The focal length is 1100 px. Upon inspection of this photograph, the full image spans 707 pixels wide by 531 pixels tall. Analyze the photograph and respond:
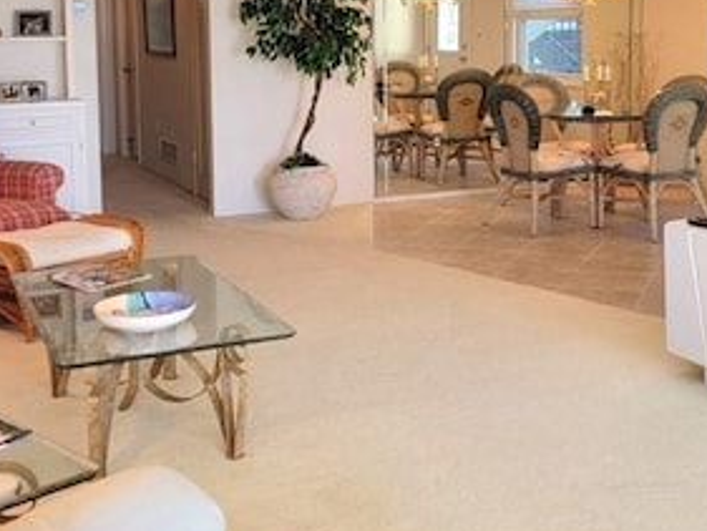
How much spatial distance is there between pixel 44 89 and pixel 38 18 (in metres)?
0.49

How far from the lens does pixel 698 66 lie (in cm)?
902

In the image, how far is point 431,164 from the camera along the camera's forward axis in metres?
10.4

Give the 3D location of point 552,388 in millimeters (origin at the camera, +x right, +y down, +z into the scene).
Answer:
(770, 473, 4291)

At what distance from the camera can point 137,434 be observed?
3947mm

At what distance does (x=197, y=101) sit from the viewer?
30.2 feet

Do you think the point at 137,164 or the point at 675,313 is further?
the point at 137,164

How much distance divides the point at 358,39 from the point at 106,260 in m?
3.90

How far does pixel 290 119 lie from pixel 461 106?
1501 mm

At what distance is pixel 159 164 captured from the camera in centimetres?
1077

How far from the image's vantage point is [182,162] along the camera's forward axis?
391 inches

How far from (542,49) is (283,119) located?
8.01 feet

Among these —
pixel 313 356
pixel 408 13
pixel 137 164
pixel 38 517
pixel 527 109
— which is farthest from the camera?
pixel 137 164

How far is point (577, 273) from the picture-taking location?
629 cm

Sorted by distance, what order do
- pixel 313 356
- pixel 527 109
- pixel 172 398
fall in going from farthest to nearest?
1. pixel 527 109
2. pixel 313 356
3. pixel 172 398

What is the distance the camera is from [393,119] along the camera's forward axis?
30.5 ft

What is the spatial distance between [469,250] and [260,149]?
2.22 m

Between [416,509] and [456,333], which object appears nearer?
[416,509]

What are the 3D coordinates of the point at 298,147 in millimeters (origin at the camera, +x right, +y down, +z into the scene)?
(-427, -920, 8506)

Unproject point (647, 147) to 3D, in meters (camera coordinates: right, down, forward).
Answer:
(2.00, -0.80, 7.39)

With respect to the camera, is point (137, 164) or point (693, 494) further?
point (137, 164)

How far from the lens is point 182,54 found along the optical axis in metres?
9.62

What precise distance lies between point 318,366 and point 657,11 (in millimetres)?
5984
